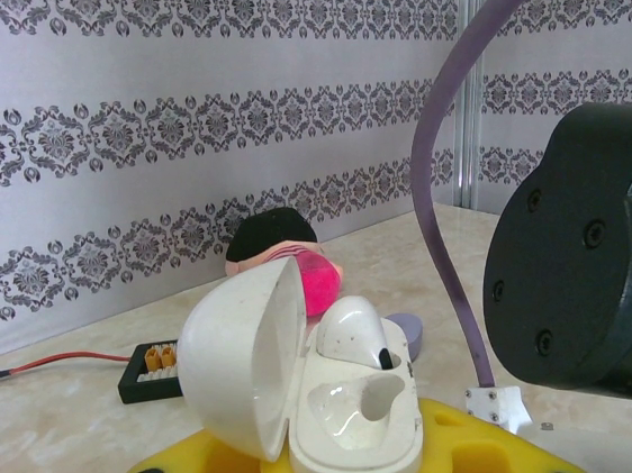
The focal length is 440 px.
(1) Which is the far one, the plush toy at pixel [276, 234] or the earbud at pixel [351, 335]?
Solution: plush toy
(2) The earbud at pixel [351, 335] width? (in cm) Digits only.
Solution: 1.2
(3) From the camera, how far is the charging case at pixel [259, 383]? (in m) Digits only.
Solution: 0.061
